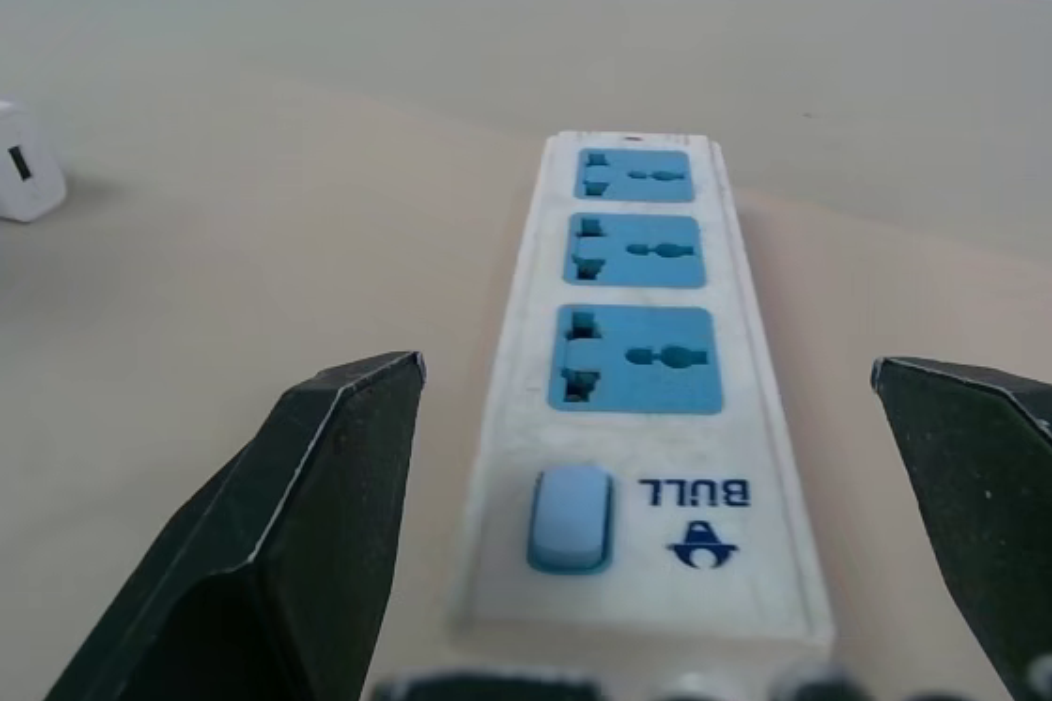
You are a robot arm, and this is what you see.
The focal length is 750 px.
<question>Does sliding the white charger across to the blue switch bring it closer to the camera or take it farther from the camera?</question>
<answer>Closer.</answer>
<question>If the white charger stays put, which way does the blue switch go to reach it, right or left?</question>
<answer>Left.</answer>
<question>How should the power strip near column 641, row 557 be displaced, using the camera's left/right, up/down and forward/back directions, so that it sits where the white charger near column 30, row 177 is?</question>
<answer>Left: 20.8 centimeters, up: 8.6 centimeters, forward: 14.1 centimeters.</answer>
